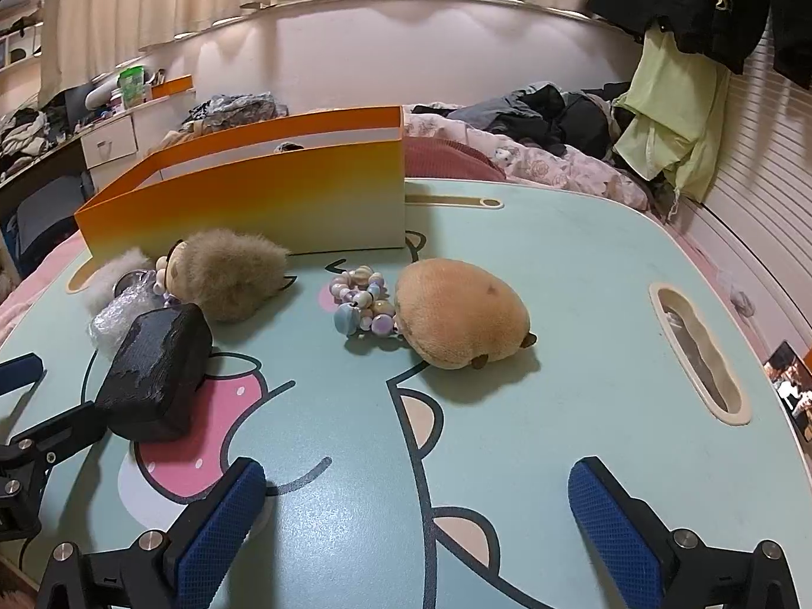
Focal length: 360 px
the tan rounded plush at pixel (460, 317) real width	0.050 metres
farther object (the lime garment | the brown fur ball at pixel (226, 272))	the lime garment
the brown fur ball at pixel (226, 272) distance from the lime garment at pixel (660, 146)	1.049 metres
